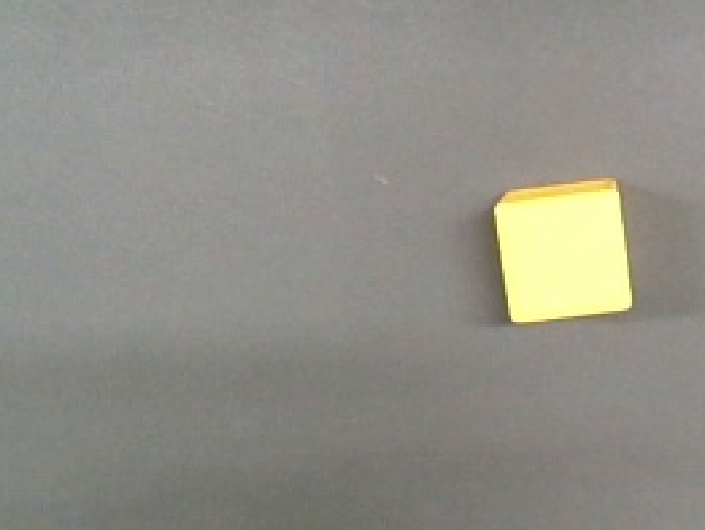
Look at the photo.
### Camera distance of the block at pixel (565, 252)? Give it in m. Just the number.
0.416

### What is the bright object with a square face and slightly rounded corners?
It is a yellow block.

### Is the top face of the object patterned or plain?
Plain, without any pattern

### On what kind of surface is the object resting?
The object is resting on a flat grey surface.

